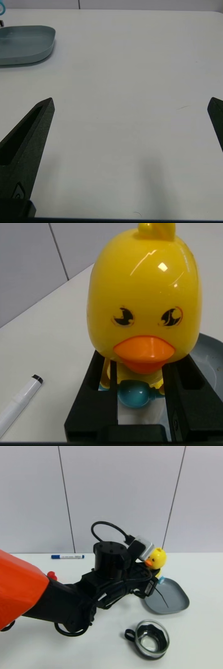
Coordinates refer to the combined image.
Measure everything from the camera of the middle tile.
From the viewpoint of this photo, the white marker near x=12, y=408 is 22.4 cm away.
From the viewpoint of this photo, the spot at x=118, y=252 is 7.7 cm away.
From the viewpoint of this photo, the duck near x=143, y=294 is 7.4 cm away.
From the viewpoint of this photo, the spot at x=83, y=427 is 7.1 cm away.
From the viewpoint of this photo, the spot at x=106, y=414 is 7.6 cm away.
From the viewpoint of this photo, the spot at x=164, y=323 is 7.8 cm away.
